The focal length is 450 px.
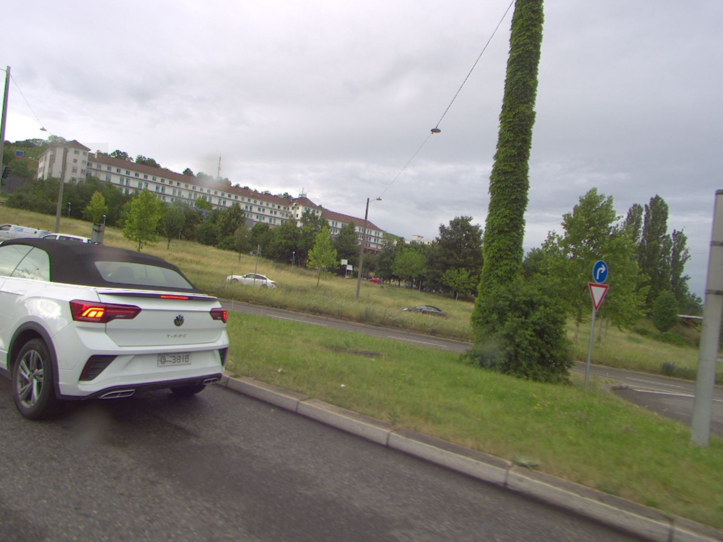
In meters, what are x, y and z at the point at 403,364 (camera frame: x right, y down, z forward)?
(0.88, 1.92, 9.46)

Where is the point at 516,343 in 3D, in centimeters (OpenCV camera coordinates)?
(407, 183, 1187)

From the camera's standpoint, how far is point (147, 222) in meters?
48.9

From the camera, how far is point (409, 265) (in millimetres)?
70623

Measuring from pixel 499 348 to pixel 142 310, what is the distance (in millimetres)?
10128

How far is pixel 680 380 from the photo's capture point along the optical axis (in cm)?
2631

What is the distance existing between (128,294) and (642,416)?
9213 millimetres

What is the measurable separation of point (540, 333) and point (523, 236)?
2721 mm

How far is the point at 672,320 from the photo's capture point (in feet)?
241

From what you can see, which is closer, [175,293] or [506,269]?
[175,293]

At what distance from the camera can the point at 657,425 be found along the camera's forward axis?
7.83m

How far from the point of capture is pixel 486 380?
9.00 metres

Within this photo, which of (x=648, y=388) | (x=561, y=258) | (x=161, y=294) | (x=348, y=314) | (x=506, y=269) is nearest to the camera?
(x=161, y=294)

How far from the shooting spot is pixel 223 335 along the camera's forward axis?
451 centimetres

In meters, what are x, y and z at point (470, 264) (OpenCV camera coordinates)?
(18.89, -1.08, 78.31)

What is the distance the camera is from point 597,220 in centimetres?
2971

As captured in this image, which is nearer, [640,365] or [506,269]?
[506,269]

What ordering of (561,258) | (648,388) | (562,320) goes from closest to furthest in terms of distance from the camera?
(562,320) → (648,388) → (561,258)

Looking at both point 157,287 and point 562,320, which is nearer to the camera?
point 157,287

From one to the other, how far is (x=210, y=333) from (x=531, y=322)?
31.7 feet

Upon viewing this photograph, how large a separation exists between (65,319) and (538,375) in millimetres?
10879

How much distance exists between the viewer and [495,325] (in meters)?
12.4

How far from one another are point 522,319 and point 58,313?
11.4 m
